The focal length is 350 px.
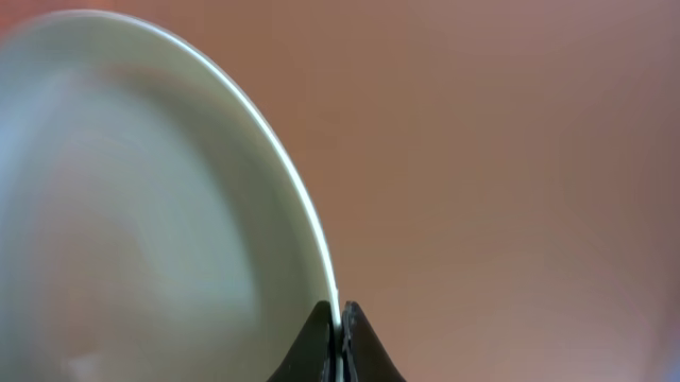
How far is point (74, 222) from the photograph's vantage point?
153 mm

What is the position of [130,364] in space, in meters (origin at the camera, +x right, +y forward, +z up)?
(-0.089, 0.148, -0.076)

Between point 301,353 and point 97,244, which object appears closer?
point 301,353

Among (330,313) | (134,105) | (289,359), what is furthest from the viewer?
(134,105)

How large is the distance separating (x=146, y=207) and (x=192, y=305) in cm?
4.6

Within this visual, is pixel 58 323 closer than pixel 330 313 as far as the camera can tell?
No

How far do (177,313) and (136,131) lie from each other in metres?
0.077

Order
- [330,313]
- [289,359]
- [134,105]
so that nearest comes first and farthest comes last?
[289,359] < [330,313] < [134,105]

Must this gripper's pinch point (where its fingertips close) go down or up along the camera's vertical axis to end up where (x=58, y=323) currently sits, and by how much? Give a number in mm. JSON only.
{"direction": "down", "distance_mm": 26}

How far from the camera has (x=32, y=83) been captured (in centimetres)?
13.9

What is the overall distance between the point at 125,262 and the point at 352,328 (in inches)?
4.74

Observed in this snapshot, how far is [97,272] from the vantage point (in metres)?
0.152

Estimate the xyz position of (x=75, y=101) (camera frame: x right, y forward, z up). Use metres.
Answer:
(-0.107, 0.140, 0.036)

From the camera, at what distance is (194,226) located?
140 mm

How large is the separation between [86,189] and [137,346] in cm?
7.2

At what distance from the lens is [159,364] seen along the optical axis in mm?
144

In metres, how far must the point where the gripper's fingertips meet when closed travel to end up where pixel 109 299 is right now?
0.115

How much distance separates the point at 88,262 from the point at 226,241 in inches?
2.77

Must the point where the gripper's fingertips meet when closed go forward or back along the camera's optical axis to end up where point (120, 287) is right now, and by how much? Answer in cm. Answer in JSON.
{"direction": "forward", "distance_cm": 5.5}

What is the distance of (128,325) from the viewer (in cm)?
14.8

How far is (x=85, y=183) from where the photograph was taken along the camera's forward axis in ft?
0.492

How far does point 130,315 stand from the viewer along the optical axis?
148mm

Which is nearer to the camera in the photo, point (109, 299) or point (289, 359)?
point (289, 359)

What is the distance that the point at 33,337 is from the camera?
15.7 cm

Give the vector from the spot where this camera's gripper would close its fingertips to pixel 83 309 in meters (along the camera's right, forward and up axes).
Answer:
(-0.114, 0.059, -0.019)

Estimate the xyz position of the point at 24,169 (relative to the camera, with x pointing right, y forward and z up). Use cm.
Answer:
(-13.9, 15.2, 0.9)

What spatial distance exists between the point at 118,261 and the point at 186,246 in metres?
0.035
